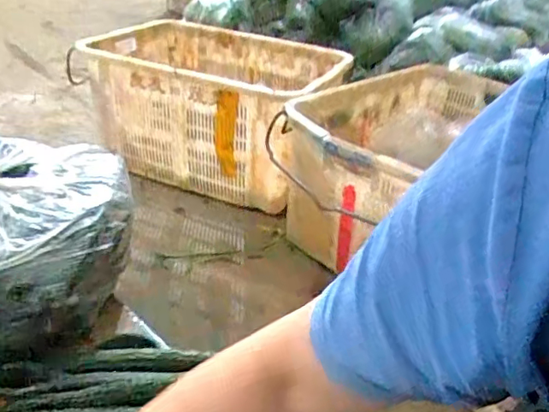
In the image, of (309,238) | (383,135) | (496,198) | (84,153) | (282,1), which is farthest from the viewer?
(282,1)

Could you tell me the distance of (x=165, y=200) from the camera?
1415 millimetres

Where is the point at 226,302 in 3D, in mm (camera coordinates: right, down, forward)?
(-103, 205, 1137)

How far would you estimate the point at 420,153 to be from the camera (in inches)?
52.81

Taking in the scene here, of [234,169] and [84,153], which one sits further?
[234,169]

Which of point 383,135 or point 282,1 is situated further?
point 282,1

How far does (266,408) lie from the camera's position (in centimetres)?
39.9

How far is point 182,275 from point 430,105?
83.0 centimetres

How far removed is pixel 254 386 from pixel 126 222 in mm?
531

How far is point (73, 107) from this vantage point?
75.14 inches

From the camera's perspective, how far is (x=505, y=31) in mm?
2076

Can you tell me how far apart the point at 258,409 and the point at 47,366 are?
0.452m

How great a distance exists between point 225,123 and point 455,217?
3.606 ft

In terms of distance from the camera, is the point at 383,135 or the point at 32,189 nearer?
the point at 32,189

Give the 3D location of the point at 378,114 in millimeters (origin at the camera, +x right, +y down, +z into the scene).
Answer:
(267, -234, 1367)

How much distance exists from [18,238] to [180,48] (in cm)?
103.0

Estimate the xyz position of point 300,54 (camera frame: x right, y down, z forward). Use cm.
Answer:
(7.3, -42.7, 149.9)

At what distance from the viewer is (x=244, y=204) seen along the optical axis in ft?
4.643

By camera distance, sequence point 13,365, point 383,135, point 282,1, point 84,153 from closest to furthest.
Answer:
point 13,365
point 84,153
point 383,135
point 282,1

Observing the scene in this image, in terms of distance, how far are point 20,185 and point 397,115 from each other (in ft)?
3.139

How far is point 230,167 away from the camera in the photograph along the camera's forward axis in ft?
4.451

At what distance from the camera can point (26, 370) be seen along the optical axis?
2.368 feet

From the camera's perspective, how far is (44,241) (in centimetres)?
75.1
